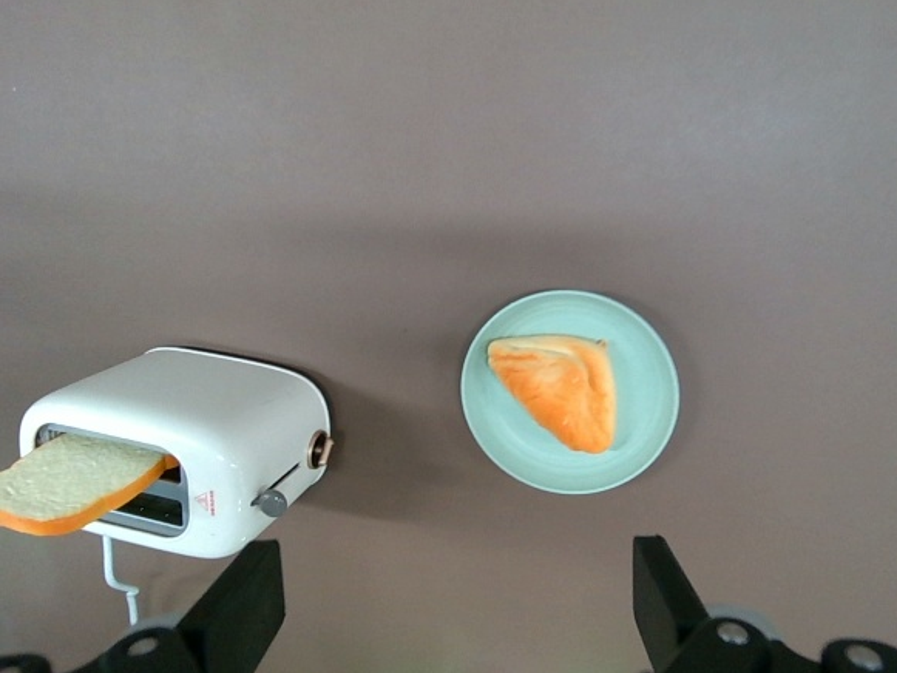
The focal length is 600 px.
Query: distance left right from fingers to the cream-white toaster at column 187, row 445, in cm? A rough figure will do.
Result: Left 24 cm.
Query: left/right distance from the fingertips to the toaster button at column 270, row 503
Report lengths in cm. A rough figure will do.
Result: Left 18 cm.
Query: Looking at the image, how far left or right of the fingertips is the pale green plate at column 649, row 420, in cm? A rough figure will do.
Result: Right 14 cm.
Query: Looking down the gripper's axis, how far ahead of the tips is the cream-white toaster at column 187, row 445, in cm? A rough figure will do.
Result: 31 cm.
Query: What distance along the pointing axis separates the jaws from the pale green plate at column 649, row 420, in cm? A rough figure will do.
Result: 39 cm.
Query: How much approach distance remains between the fingertips and the toaster button at column 270, row 503, in cm? A rough figure will do.
Result: 32 cm.
